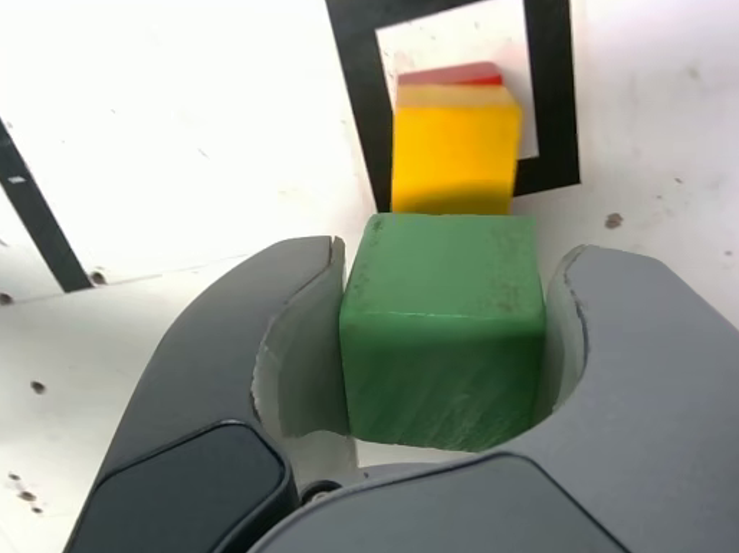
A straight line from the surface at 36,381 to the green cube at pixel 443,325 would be 33.9 cm long.
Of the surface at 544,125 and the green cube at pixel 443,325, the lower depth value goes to the green cube at pixel 443,325.
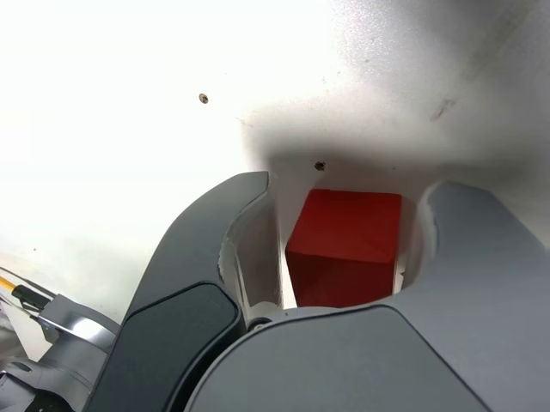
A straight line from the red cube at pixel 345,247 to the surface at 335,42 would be 7.1 cm long.
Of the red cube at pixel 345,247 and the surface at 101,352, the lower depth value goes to the red cube at pixel 345,247.
